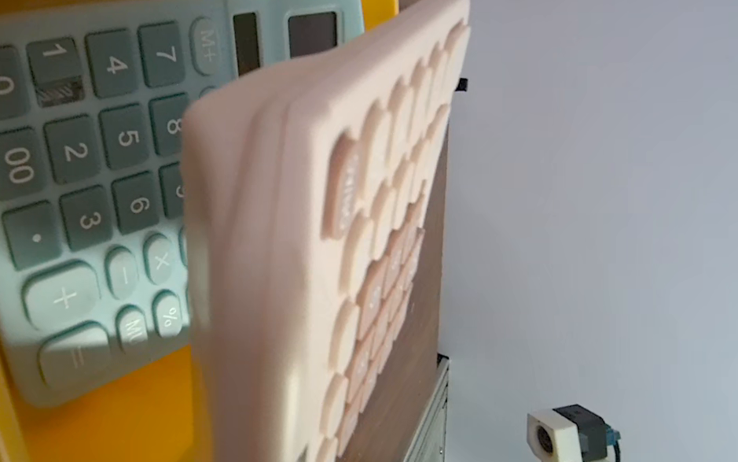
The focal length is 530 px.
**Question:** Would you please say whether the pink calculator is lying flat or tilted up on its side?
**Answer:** Tilted up on its side.

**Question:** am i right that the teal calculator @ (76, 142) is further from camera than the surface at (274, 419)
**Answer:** Yes

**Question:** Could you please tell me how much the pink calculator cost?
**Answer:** Sorry, the photo can't show that.

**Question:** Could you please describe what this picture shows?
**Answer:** A pale pink calculator is seen close up at a steep angle in front of a teal calculator on a yellow surface, with a small white and black device against a plain pale background at the lower right.

